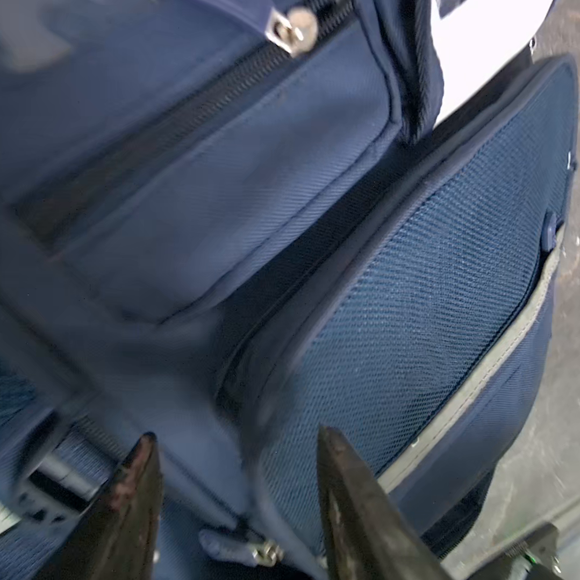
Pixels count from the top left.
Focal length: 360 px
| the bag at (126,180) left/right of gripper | left |
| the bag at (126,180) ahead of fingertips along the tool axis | 1.2 inches |
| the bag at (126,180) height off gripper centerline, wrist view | up by 2.4 inches |
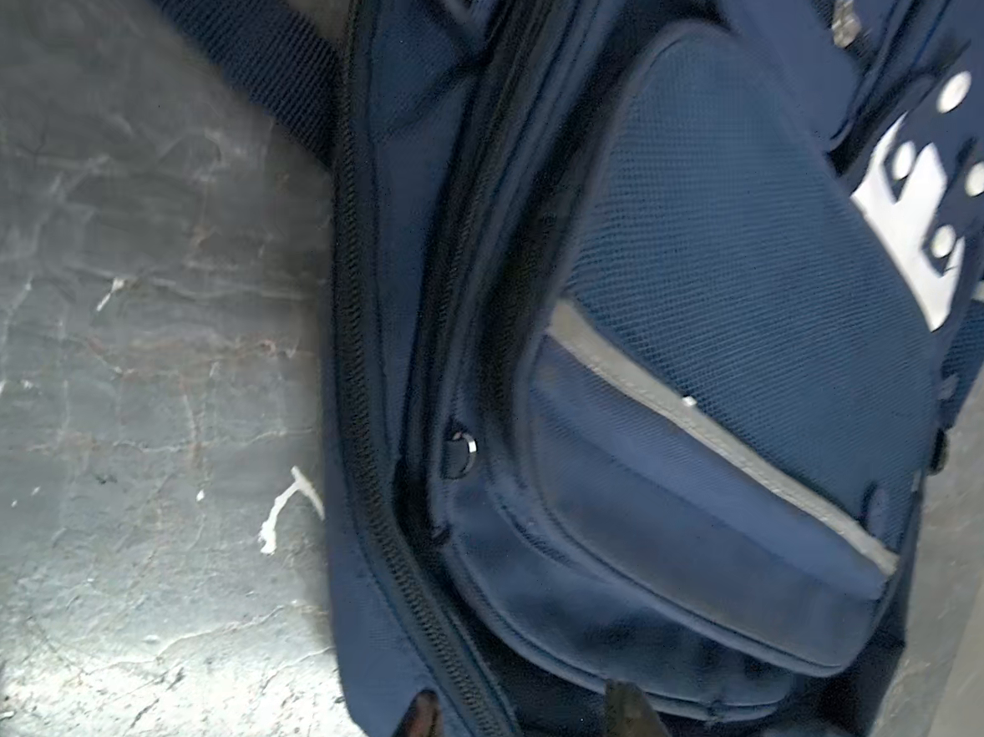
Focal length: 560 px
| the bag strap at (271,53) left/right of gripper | left |
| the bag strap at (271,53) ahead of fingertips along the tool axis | 4.2 inches |
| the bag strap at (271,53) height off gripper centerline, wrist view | up by 3.9 inches |
